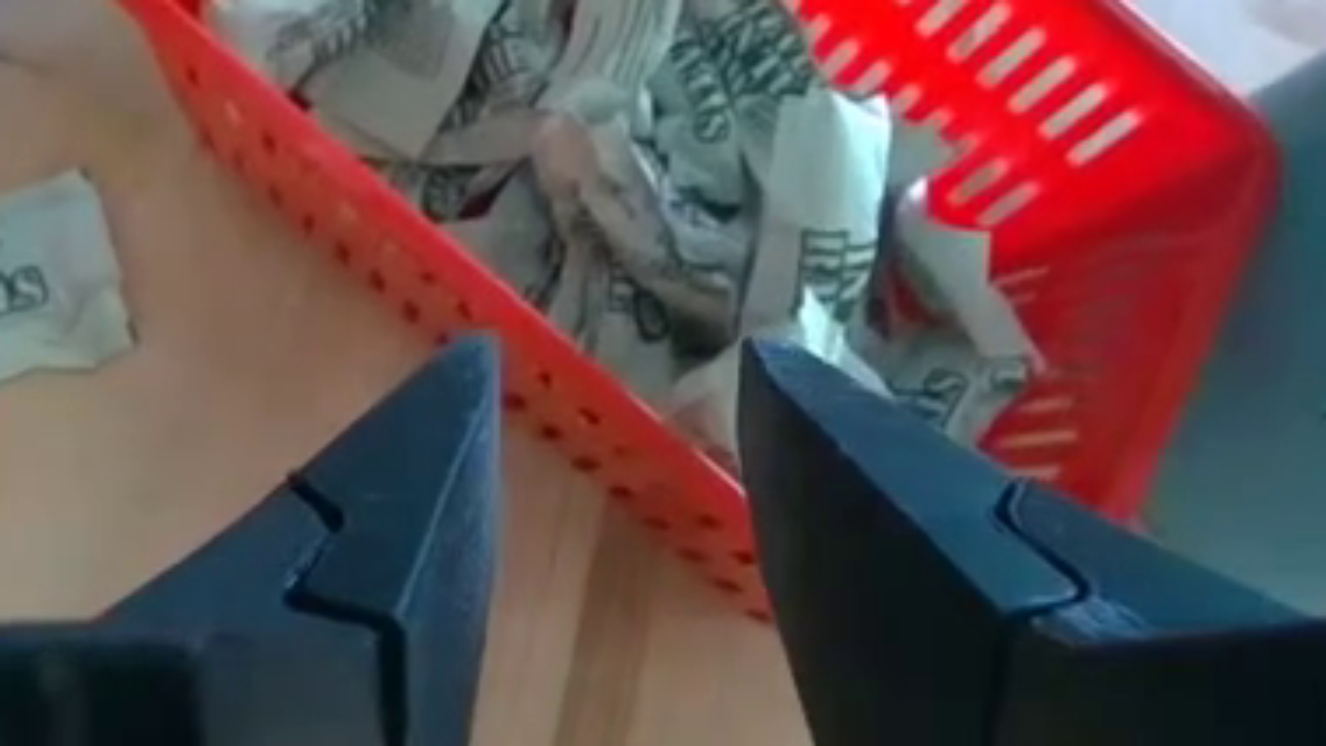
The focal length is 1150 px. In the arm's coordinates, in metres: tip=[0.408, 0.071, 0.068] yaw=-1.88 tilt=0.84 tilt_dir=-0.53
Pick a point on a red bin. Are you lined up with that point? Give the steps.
Red bin: pixel (1016, 22)
Where the gripper would land if it went straight down: (488, 536)
Error right in the picture ≈ 0.078 m
Error up in the picture ≈ 0.078 m
Picture right, in the arm's axes = (cos(yaw), sin(yaw)) = (cos(-1.88), sin(-1.88)) = (-0.304, -0.953)
Picture up, in the arm's axes = (-sin(yaw), cos(yaw)) = (0.953, -0.304)
Move = error right × picture right + error up × picture up = 0.078 × (-0.304, -0.953) + 0.078 × (0.953, -0.304) = (0.051, -0.098) m
Goal = tip + move = (0.408, 0.071) + (0.051, -0.098) = (0.459, -0.027) m
Distance to move = √(0.051² + (-0.098)²) = 0.110 m
Lined up (within 0.02 m)? 0.110 ≥ 0.02, so no
